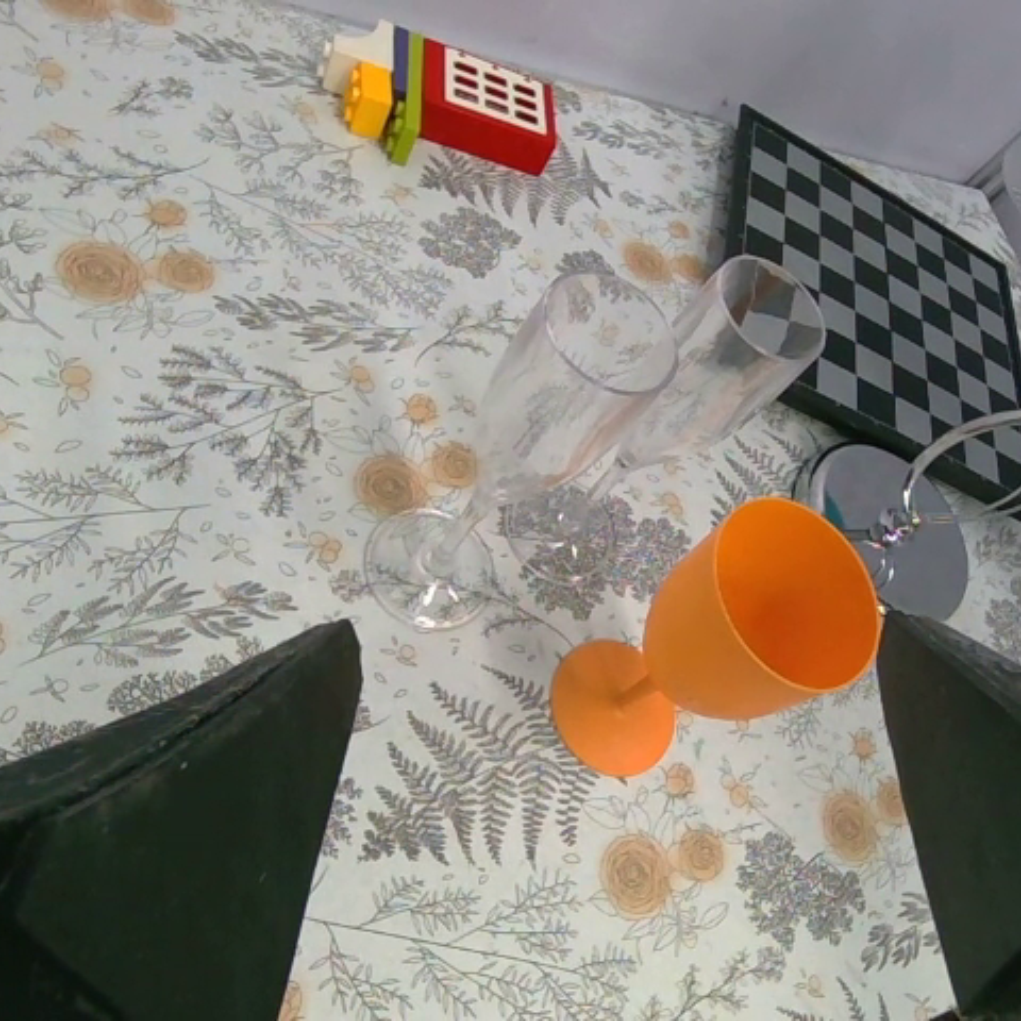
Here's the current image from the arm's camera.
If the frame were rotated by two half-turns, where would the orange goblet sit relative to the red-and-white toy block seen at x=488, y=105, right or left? right
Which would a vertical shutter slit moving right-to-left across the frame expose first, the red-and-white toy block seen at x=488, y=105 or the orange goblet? the orange goblet
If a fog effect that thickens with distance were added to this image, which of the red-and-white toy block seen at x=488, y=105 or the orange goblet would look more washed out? the red-and-white toy block
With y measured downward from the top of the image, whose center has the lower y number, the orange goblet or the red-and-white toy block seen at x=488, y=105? the red-and-white toy block
